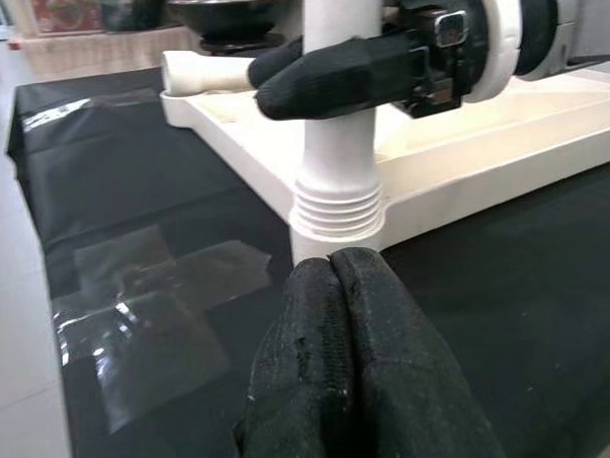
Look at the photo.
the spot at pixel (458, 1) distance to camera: 17.4 centimetres
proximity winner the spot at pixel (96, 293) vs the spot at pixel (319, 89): The spot at pixel (319, 89)
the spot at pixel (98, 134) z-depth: 46.6 centimetres
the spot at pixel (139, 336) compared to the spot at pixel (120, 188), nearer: The spot at pixel (139, 336)
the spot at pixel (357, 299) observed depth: 7.3 centimetres
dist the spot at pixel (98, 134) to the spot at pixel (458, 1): 41.7 centimetres
